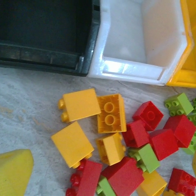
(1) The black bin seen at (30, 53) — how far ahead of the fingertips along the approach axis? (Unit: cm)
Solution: Approx. 10.2cm
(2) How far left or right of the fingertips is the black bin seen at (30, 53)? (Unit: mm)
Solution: Left 86mm
